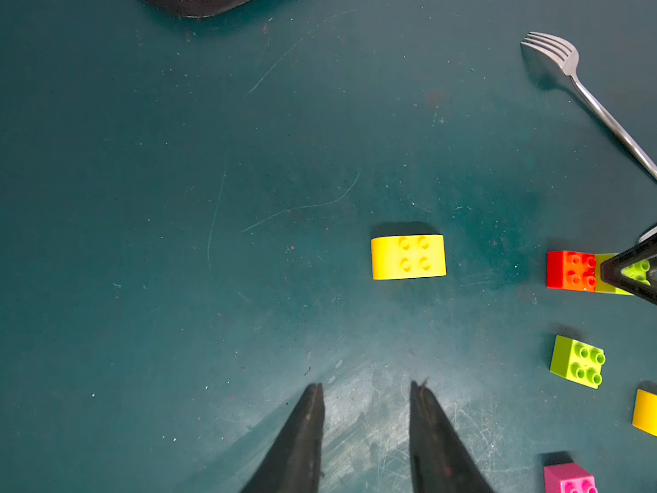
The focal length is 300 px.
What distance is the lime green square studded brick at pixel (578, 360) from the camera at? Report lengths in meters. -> I'd say 0.252 m.
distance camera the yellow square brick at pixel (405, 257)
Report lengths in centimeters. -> It's about 23.5 cm away.
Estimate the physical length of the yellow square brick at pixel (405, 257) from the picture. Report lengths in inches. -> It's 2.3 in long.
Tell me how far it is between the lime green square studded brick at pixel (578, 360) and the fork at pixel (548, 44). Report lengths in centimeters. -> Roughly 27.9 cm in a straight line.
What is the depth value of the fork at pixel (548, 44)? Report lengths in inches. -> It's 11.5 in away.
